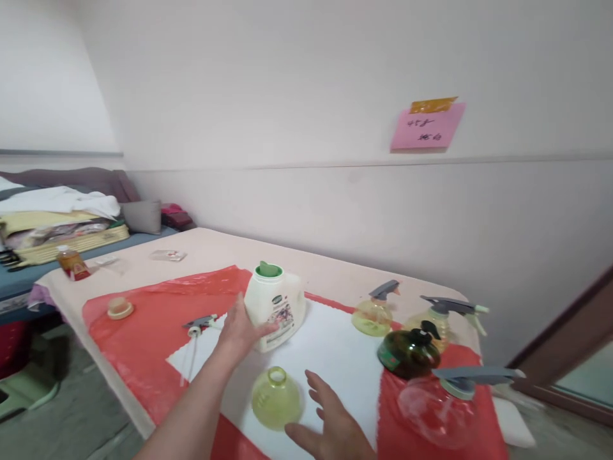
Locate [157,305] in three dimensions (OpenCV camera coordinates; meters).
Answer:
(-0.429, 0.301, 0.492)

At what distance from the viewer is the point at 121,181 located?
3.836 ft

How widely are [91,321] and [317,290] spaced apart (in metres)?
0.669

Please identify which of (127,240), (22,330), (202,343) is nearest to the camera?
(202,343)

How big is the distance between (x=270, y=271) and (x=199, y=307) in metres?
0.351

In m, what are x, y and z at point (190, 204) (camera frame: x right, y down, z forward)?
(-0.794, -0.245, 1.243)

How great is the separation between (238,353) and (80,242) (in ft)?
3.418

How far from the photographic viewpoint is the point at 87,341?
384mm

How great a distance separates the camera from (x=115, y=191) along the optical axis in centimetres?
118.5

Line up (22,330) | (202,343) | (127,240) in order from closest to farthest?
(202,343)
(22,330)
(127,240)

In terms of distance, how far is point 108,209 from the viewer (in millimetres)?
848

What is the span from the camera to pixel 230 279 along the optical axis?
67.6 cm

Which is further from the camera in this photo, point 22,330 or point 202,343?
point 22,330

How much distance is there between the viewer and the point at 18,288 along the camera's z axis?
21.47 inches

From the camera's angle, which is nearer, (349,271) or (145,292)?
(145,292)

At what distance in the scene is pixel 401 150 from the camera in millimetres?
767

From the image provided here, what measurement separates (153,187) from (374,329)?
159.6cm

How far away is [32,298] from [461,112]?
169.7cm

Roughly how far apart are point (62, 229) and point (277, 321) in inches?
45.00

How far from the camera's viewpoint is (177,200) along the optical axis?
1241mm

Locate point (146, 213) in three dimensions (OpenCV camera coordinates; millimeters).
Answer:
(-961, -140, 1008)

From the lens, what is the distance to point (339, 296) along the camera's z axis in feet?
2.235

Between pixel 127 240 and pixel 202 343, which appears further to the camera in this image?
pixel 127 240
